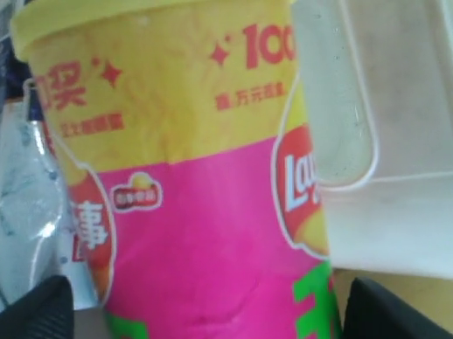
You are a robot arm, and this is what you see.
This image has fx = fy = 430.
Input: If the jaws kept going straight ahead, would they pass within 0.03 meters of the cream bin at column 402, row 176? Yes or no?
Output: No.
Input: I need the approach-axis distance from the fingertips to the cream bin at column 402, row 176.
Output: 1 centimeter.
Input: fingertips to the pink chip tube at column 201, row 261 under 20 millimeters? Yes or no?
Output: No.
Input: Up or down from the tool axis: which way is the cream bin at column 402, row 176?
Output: It's up.
